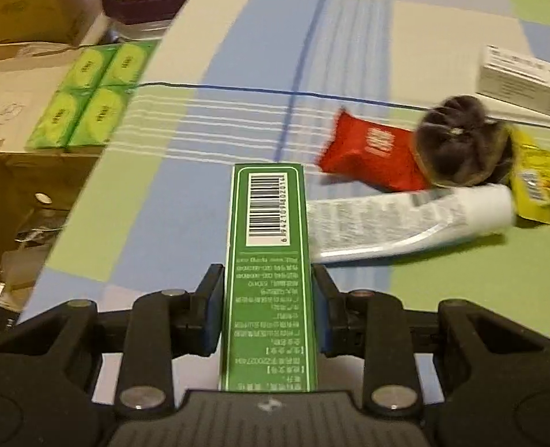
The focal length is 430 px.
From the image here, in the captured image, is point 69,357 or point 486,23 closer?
point 69,357

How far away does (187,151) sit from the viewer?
0.921ft

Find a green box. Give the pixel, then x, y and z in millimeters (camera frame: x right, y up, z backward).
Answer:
[268, 265], at (-2, -14, -150)

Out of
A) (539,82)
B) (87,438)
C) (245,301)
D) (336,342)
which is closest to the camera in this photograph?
(87,438)

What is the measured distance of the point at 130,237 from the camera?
243mm

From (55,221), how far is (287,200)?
507 millimetres

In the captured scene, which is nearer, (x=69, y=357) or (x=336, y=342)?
(x=69, y=357)

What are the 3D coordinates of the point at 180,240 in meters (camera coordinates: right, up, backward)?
(-0.053, -0.010, -0.241)

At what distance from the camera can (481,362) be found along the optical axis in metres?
0.070

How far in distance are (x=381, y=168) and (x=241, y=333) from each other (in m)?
0.148

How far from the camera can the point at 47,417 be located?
0.054 meters

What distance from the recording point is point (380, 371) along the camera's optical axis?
2.83 inches

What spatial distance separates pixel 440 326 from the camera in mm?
95

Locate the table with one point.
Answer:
(339,22)

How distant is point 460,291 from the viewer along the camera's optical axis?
214 millimetres

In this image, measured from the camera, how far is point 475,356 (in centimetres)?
7.3

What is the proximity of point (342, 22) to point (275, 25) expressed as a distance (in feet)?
0.208

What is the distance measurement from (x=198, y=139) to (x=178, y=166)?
27 mm

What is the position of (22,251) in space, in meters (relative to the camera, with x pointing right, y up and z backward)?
(-0.348, -0.047, -0.525)
